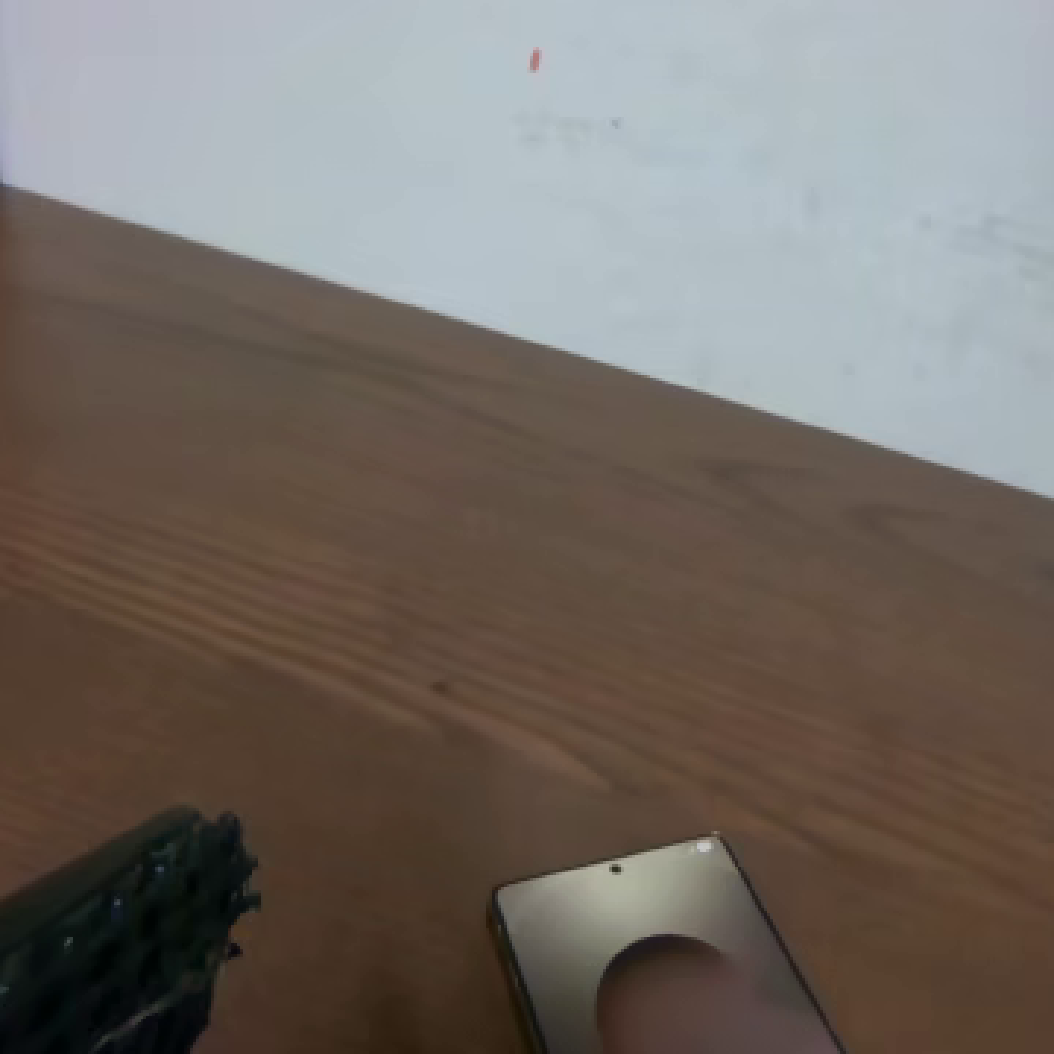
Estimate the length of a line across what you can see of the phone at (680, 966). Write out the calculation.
Physical size ≈ 7.8 cm
Edge pixels: (516, 1006), (781, 942)
Apparent size = √((781 − 516)² + (1006 − 942)²) = 273 px
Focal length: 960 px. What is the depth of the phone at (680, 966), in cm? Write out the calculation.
Distance = focal length × physical size ÷ apparent size = 960 × 7.8 ÷ 273 = 27.4 cm
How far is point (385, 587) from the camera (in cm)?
38.1
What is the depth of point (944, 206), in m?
0.548
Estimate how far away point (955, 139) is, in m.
0.531
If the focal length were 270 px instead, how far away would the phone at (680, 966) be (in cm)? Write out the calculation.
Distance = focal length × physical size ÷ apparent size = 270 × 7.8 ÷ 273 = 7.7 cm
